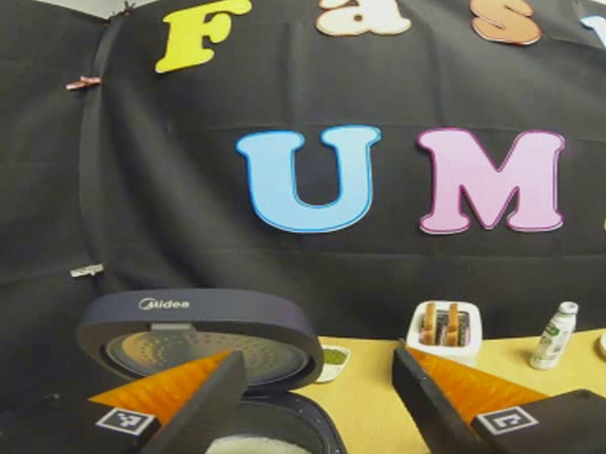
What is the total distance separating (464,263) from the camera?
2.371ft

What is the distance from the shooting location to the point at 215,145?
795 millimetres

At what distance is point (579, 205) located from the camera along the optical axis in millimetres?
605

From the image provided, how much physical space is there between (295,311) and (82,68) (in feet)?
3.508

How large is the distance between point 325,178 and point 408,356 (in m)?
0.654

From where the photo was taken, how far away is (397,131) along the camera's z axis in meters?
0.693

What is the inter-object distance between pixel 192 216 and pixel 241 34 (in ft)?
1.826

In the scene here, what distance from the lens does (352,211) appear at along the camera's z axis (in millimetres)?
758

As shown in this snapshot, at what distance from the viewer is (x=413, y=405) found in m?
0.110

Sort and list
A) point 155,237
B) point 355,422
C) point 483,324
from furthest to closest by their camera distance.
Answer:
point 155,237, point 483,324, point 355,422

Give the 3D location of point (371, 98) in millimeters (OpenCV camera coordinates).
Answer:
(151, -328, 691)

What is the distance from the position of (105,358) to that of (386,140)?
68.4cm

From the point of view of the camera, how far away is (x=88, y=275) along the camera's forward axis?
90.2 centimetres

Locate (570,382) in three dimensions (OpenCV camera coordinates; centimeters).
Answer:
(52.6, 36.1, 43.8)

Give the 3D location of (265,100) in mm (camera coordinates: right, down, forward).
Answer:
(-93, -340, 742)

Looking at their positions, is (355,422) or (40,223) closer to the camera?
(355,422)

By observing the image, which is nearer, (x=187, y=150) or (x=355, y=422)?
(x=355, y=422)

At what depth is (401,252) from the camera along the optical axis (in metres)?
0.754

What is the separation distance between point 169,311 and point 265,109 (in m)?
0.645

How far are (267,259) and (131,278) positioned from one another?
0.481m

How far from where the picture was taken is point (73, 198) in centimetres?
84.2

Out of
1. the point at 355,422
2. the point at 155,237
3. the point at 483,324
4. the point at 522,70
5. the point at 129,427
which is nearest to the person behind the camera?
the point at 129,427

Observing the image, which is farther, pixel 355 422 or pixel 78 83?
pixel 78 83
